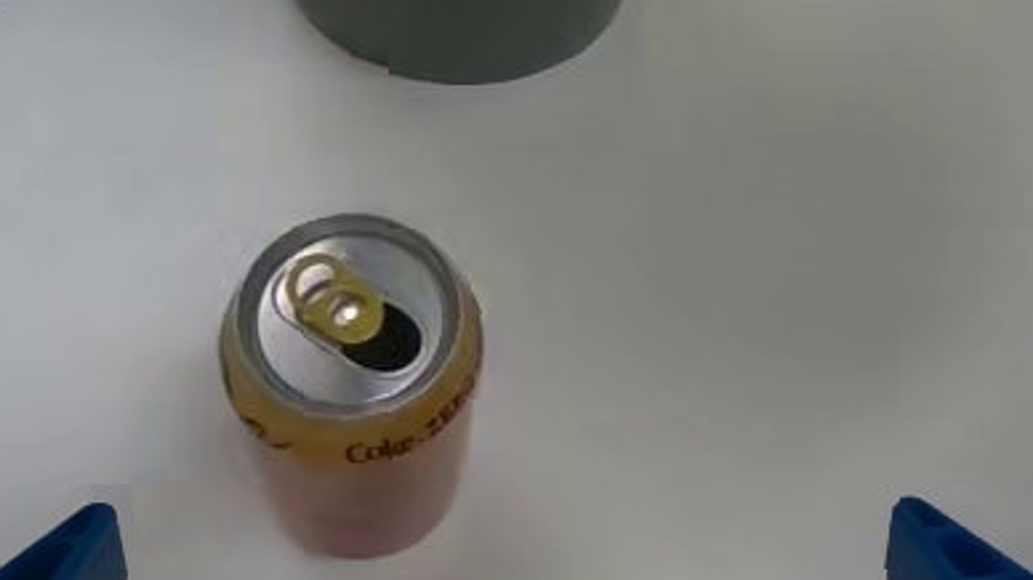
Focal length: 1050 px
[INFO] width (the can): 60 mm
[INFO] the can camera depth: 243 mm
